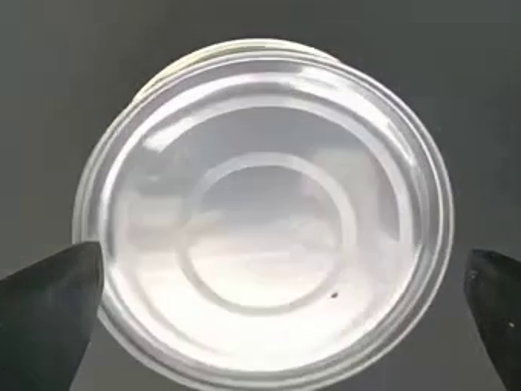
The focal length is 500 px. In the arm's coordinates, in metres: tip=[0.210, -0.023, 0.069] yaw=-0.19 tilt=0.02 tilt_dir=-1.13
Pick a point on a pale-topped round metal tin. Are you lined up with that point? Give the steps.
Pale-topped round metal tin: at (262, 206)
Where the gripper would land: (283, 252)
Error right in the image ≈ -0.005 m
Error up in the image ≈ 0.011 m
Image right, in the arm's axes = (cos(yaw), sin(yaw)) = (cos(-0.19), sin(-0.19)) = (0.982, -0.189)
Image up, in the arm's axes = (-sin(yaw), cos(yaw)) = (0.189, 0.982)
Move = error right * image right + error up * image up = -0.005 * (0.982, -0.189) + 0.011 * (0.189, 0.982) = (-0.003, 0.012) m
Target = tip + move = (0.210, -0.023) + (-0.003, 0.012) = (0.207, -0.011) m
Distance to move = sqrt((-0.003)^2 + 0.012^2) = 0.012 m
Lined up (within 0.02 m)? 0.012 < 0.02, so yes
